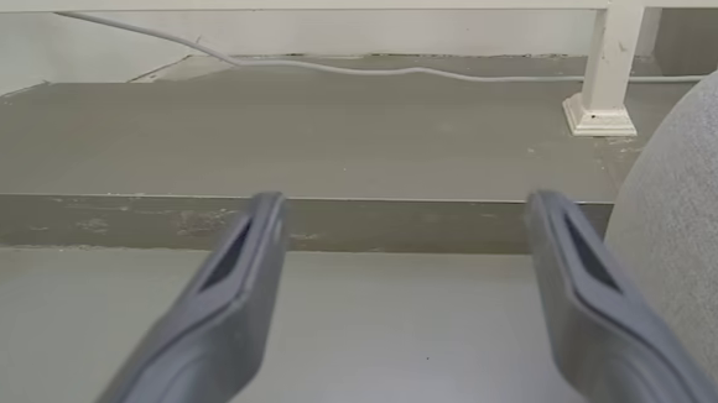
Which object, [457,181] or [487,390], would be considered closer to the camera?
[487,390]

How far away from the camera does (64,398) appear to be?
0.550 meters

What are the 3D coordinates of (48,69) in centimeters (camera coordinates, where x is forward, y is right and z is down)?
(86.2, -43.9, -18.8)

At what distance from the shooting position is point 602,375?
76 mm

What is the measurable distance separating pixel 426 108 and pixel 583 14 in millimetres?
292

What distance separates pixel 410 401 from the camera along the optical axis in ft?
1.715

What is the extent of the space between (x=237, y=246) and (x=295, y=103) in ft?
2.289

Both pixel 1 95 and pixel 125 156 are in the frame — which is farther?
pixel 1 95

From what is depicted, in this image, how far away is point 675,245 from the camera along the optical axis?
29.2cm

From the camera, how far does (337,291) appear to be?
24.52 inches

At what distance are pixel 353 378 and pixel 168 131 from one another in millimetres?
387

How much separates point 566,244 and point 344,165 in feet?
1.908

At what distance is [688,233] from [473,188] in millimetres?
343

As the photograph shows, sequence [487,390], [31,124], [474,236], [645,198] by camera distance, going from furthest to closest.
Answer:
[31,124], [474,236], [487,390], [645,198]

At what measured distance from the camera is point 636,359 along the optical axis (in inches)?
2.83

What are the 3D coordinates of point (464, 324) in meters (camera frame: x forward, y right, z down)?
(0.579, 0.102, 0.117)

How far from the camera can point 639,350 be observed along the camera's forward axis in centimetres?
7.3

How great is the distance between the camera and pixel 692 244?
0.277 m

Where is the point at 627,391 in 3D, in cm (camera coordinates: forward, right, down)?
(6.9, 3.1, 2.2)

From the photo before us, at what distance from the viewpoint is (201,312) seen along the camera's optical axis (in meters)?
0.083

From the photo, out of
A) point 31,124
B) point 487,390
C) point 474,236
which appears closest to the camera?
point 487,390

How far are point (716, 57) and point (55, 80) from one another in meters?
0.940

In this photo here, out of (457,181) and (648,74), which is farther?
(648,74)
